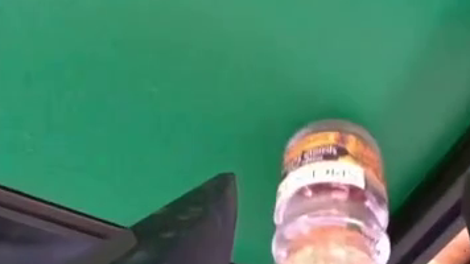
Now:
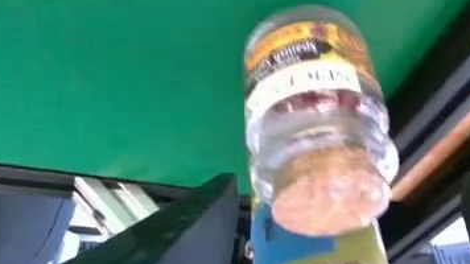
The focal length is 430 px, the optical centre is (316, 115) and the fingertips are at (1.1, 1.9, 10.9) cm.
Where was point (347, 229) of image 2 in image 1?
out of view
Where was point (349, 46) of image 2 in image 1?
[363, 154]
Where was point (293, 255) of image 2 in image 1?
out of view
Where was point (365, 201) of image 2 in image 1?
out of view
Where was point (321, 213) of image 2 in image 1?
out of view
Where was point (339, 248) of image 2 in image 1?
out of view
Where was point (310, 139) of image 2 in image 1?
[319, 218]
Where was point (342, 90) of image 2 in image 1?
[352, 185]
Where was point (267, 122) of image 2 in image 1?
[290, 202]
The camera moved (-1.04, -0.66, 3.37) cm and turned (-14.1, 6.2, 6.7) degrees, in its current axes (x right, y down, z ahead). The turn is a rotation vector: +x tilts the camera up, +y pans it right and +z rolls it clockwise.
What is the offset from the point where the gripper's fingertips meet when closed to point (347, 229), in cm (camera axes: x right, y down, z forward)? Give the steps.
Same point in image 1: out of view, so can't triangulate
Depth by eye ≈ 12.2 cm
Right of the camera = (x - centre x) · depth / focal length = (347 - 316) · 12.2 / 430 = 0.9 cm
Down from the camera = (y - centre y) · depth / focal length = (229 - 115) · 12.2 / 430 = 3.2 cm
Offset = (right, down, depth) - fingertips = (0.9, 3.2, 12.2) - (1.1, 1.9, 10.9) = (-0.2, 1.3, 1.3) cm
Would the fingertips close on that exact spot? maybe
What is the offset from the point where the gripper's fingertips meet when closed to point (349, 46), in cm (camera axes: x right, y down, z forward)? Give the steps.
Same point in image 1: (363, 154)
Lens distortion: small
Without the rotation = (363, 154) rotated by (14.1, -6.2, -6.7) degrees = (314, 45)
Shift in x = 314 - 349 = -35 px
Pixels from centre = 314 - 316 = -2 px
Depth = (focal length · move right - pixels from centre · move ahead) / shift = (430 · (-1.04) - (-2) · 3.37) / (-35) = (-447.2 - (-6.74)) / (-35) = -440.46 / (-35) = 12.6 cm
Right of the camera = (x - centre x) · depth / focal length = (349 - 316) · 12.6 / 430 = 1.0 cm
Down from the camera = (y - centre y) · depth / focal length = (46 - 115) · 12.6 / 430 = -2.0 cm
Offset = (right, down, depth) - fingertips = (1.0, -2.0, 12.6) - (1.1, 1.9, 10.9) = (-0.1, -3.9, 1.7) cm
Would the fingertips close on that exact spot? no
